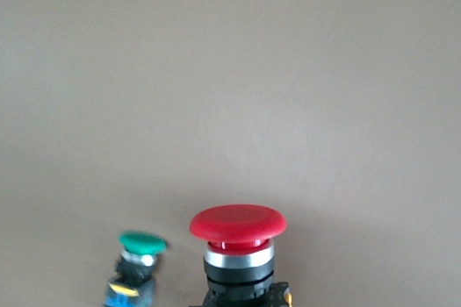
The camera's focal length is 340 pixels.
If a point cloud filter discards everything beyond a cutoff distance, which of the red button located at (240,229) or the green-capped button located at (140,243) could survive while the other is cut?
The red button
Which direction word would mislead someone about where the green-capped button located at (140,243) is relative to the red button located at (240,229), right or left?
Right
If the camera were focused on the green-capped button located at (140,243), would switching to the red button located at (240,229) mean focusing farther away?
No
